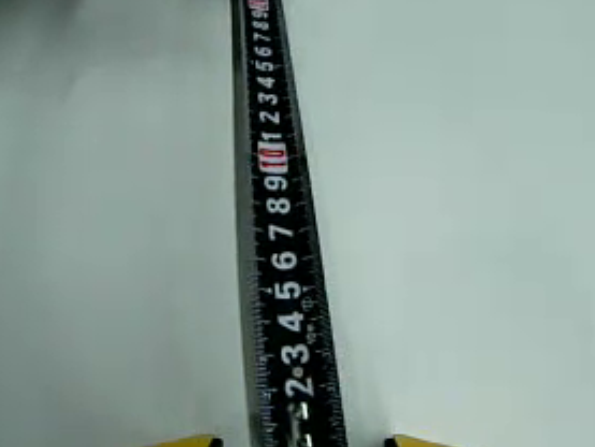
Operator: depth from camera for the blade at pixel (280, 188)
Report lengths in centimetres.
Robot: 15.8 centimetres
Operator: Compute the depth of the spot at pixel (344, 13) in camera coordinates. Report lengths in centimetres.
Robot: 21.2 centimetres
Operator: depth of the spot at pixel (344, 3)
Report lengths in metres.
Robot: 0.216 metres
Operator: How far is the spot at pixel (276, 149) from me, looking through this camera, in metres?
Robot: 0.165 metres
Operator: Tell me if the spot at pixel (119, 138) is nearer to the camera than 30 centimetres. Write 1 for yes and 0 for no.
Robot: 1
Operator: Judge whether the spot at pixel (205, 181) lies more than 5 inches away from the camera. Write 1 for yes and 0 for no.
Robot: 1
